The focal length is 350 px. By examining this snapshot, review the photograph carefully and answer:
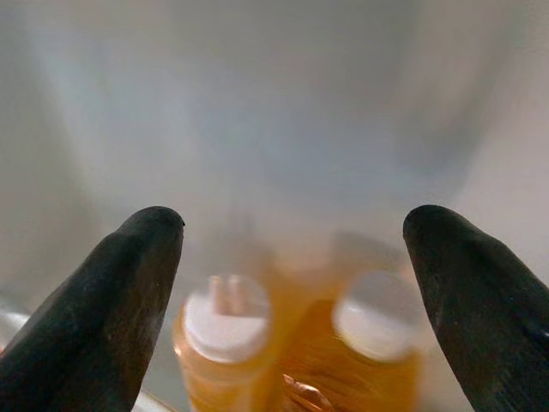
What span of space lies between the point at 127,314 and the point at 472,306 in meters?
0.07

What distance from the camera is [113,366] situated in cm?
6.1

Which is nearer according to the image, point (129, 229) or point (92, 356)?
point (92, 356)

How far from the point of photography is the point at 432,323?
85 millimetres

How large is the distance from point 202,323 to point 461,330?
0.10 m

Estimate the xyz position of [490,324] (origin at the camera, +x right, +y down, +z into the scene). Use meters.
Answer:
(0.040, 0.022, 0.063)

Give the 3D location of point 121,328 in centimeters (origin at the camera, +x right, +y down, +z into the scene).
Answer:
(-2.7, 2.2, 6.2)

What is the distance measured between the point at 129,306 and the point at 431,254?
0.226 ft

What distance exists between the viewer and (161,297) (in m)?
0.08

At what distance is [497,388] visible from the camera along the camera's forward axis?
63 millimetres

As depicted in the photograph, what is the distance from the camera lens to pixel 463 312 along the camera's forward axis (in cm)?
7.1

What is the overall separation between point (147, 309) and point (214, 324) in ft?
0.23

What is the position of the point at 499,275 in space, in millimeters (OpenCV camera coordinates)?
(43, 14, 64)

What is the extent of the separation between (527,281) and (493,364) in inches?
0.64

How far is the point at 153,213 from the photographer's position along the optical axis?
0.290ft

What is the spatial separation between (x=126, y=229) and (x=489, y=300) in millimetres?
76

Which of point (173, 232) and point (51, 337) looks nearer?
point (51, 337)

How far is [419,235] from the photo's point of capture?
0.299 ft

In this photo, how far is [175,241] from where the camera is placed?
89mm

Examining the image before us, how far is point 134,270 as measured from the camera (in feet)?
0.23
